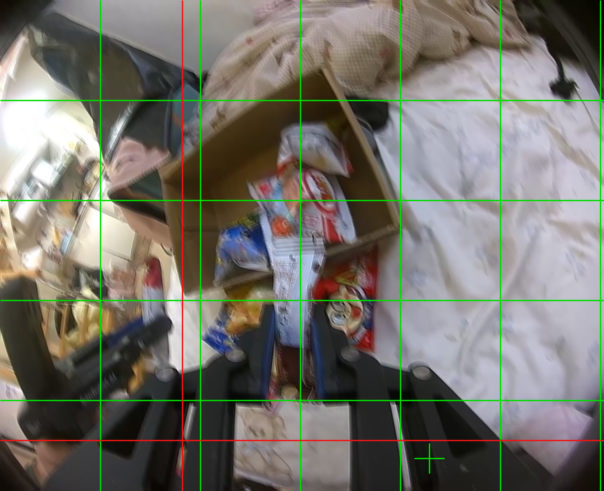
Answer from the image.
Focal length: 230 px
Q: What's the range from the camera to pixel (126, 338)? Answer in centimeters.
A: 13.9
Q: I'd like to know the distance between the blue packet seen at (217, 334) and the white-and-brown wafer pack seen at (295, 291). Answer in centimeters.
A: 21.8
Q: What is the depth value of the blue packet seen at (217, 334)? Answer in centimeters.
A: 29.0
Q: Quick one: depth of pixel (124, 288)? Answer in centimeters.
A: 189.6
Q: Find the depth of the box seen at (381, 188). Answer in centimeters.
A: 17.3
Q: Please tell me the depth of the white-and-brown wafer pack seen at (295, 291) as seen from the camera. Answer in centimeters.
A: 12.1
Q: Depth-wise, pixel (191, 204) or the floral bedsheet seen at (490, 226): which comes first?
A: floral bedsheet seen at (490, 226)
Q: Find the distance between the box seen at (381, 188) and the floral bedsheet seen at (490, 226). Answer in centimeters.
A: 13.3
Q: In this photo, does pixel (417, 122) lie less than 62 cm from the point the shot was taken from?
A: Yes
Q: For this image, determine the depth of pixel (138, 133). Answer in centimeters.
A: 55.5
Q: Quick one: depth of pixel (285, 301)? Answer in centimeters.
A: 11.9
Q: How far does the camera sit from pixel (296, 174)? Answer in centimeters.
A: 26.1
